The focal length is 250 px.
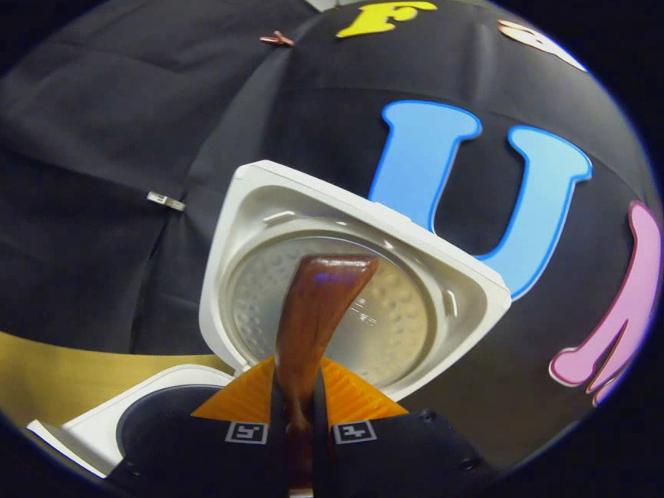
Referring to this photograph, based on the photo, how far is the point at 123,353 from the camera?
1.917 ft

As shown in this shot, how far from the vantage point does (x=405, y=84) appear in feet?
0.98

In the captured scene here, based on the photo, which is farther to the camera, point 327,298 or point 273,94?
point 273,94

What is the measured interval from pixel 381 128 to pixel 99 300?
0.97 meters

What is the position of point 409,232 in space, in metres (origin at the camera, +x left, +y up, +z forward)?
(-0.044, 0.011, 0.133)

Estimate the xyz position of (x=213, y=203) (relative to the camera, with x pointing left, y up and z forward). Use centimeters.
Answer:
(22.6, 10.0, 42.2)

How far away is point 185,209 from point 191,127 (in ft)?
0.70

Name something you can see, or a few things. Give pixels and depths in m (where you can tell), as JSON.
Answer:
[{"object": "spoon", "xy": [319, 303], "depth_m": 0.086}, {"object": "lid", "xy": [412, 303], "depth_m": 0.152}, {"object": "pot", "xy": [158, 426]}]

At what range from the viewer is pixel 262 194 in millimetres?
149

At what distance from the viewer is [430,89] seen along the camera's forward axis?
11.25 inches

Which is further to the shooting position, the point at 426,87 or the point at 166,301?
the point at 166,301

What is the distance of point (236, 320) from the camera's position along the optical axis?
18.4 centimetres

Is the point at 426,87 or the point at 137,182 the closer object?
the point at 426,87

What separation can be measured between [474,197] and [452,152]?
73 mm

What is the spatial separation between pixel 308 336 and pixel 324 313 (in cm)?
1.3

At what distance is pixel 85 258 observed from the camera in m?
0.49

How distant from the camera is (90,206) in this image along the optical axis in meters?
0.48

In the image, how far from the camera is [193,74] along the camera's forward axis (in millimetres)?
391
